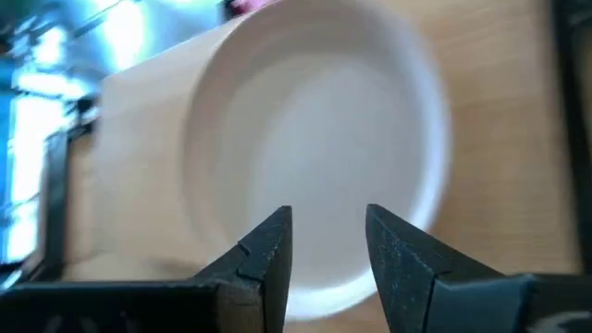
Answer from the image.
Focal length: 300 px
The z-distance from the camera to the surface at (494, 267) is 147 millimetres.
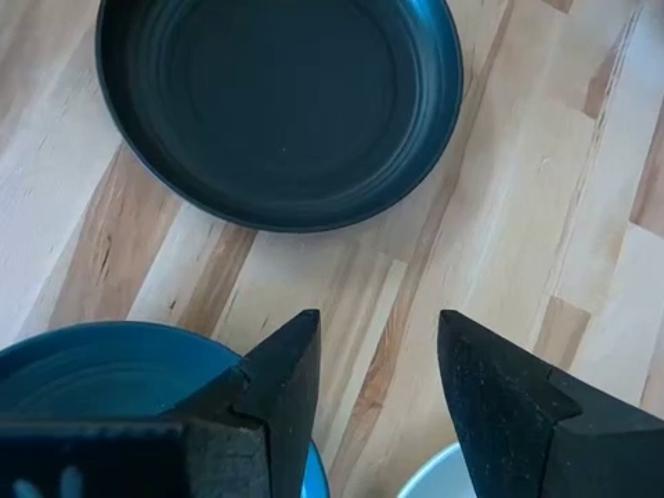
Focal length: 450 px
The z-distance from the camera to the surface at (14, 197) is 237 millimetres.
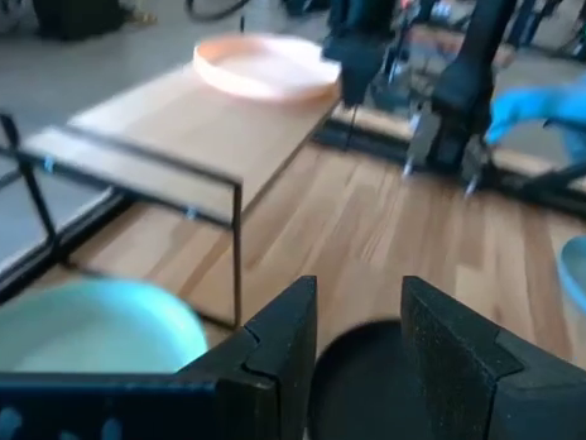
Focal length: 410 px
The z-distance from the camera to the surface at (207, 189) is 328 millimetres.
